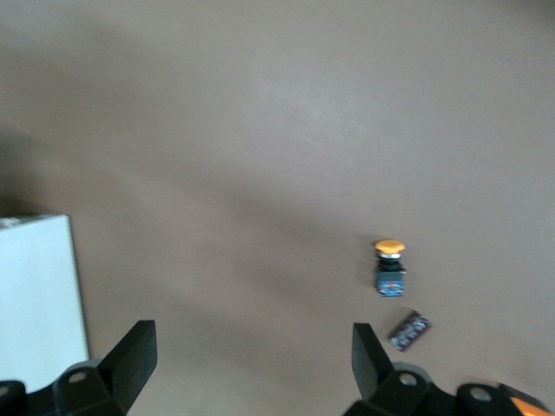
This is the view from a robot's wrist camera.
Query: Is the claim 'the button located at (390, 269) is not on the right side of the photo' correct?
Result: No
Query: To hold on to the component with a single half-width crop, which side should I cut away, left or right?
Result: Left
Query: Suppose a robot must pull the component, not push it, so it ends up further off-centre in the image. Which side of the component should the gripper hold, left or right?
Result: Right
